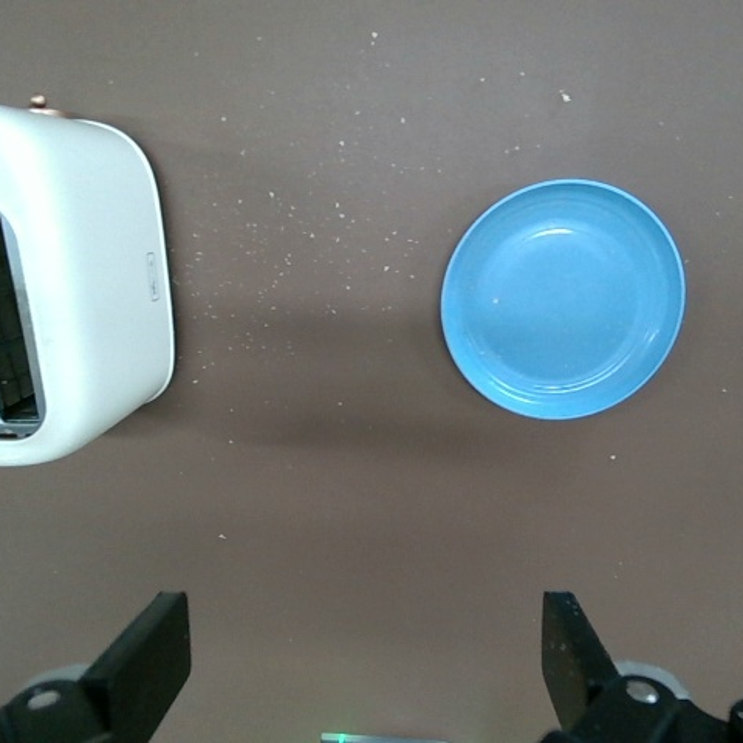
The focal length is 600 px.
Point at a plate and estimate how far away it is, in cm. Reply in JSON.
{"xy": [564, 287], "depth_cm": 50.2}
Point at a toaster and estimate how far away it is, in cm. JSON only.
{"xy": [37, 208], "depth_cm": 33.9}
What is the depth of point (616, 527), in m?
0.577
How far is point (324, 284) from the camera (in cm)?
51.0
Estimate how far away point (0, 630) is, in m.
0.617
